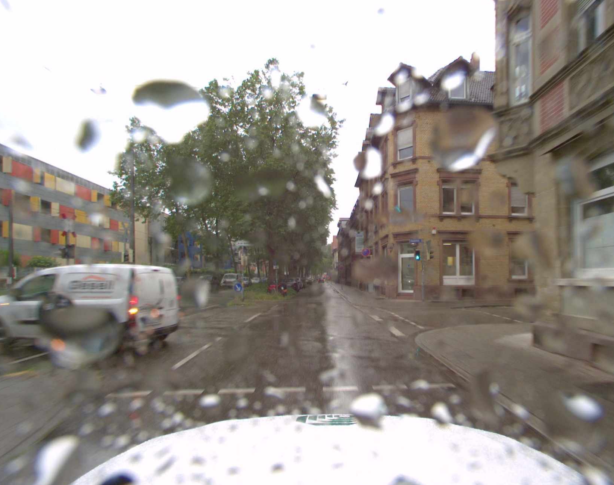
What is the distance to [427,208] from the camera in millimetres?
20926

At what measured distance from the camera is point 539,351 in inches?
243

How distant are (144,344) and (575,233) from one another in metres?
8.26

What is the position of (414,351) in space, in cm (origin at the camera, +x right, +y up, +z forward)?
(220, -220, 715)

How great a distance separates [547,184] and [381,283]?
61.8 feet

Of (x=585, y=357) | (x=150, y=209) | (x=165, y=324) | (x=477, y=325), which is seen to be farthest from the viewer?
(x=150, y=209)

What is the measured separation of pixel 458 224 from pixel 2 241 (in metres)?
36.8

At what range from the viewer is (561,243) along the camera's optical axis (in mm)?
6107

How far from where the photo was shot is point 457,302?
1946 cm

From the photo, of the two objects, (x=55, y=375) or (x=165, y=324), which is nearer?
(x=55, y=375)

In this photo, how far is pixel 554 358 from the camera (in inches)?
221

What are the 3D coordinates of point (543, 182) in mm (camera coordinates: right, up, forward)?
(4336, 1079, 6584)

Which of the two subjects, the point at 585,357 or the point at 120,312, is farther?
the point at 120,312

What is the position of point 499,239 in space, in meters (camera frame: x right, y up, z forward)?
(11.29, 0.16, 20.88)

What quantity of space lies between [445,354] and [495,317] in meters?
6.81

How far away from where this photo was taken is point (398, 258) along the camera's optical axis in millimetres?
21759

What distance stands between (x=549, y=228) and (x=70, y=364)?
29.1 ft

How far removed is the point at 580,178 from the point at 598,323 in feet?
8.25

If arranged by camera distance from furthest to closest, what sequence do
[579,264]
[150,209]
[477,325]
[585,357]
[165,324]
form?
[150,209]
[477,325]
[165,324]
[579,264]
[585,357]

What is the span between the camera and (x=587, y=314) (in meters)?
5.34

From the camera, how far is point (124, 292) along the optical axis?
716 centimetres

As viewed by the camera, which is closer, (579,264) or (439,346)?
(579,264)

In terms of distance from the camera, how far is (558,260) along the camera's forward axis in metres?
6.06
